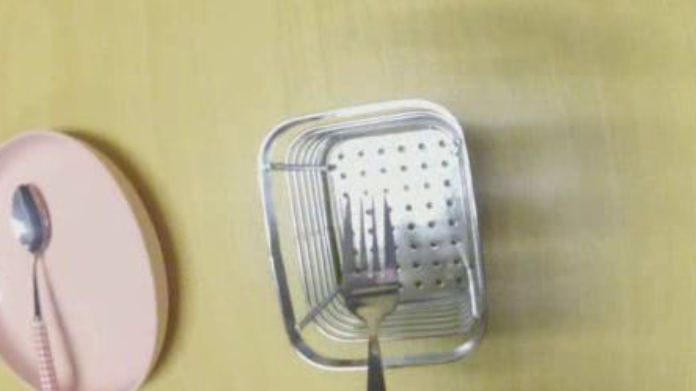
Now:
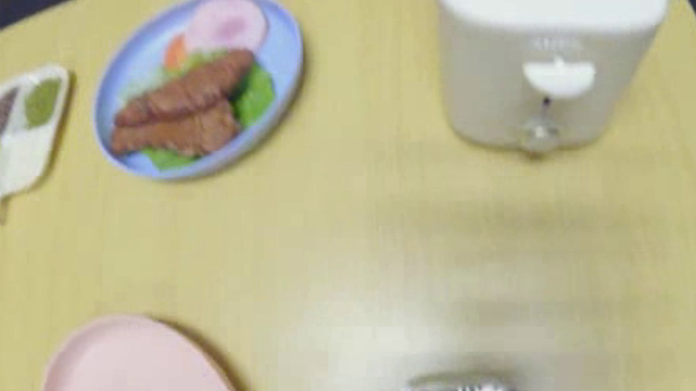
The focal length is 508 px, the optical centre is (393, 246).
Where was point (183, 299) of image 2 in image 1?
[80, 103]
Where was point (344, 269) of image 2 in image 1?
[248, 32]
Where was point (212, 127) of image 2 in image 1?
out of view
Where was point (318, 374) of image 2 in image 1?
[228, 158]
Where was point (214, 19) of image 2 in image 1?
out of view
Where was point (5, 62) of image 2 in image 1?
out of view
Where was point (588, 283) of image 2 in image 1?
[548, 23]
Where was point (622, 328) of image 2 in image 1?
[599, 77]
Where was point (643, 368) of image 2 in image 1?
[632, 127]
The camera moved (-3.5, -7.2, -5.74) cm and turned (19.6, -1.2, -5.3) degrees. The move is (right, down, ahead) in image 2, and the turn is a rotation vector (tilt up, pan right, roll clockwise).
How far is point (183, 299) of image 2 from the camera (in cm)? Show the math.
Same point in image 1: (80, 103)
Lens distortion: too large to triangulate
Depth ≈ 36.5 cm
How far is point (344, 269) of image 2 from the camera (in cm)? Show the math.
Same point in image 1: (248, 32)
Lens distortion: too large to triangulate
Depth ≈ 35.5 cm
